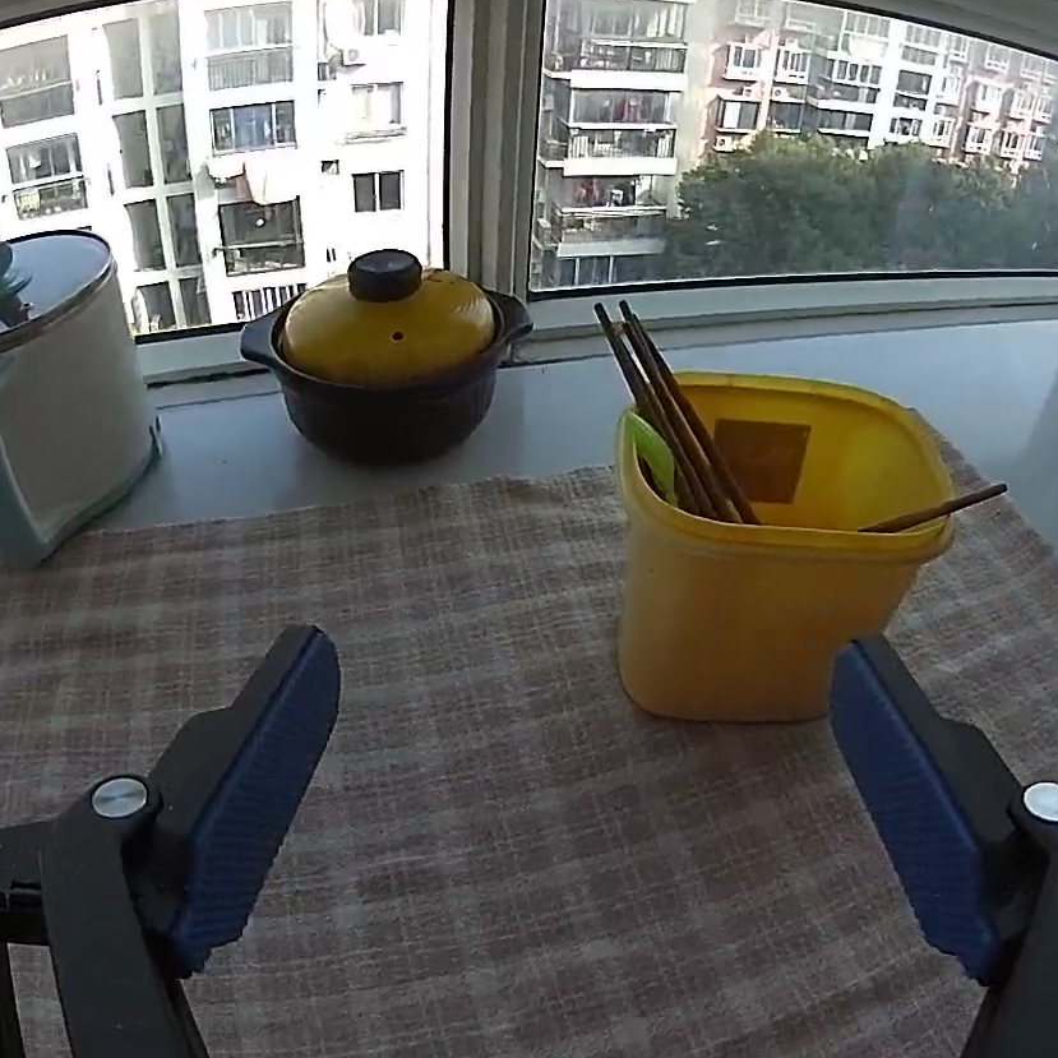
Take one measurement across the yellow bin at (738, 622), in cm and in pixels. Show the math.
Actual span ≈ 17.1 cm
Edges: (784, 378), (784, 720)
Span in pixels = 720 − 378 = 342 px
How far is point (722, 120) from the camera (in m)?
0.645
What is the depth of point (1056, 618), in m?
0.437
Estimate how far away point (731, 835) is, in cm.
32.3
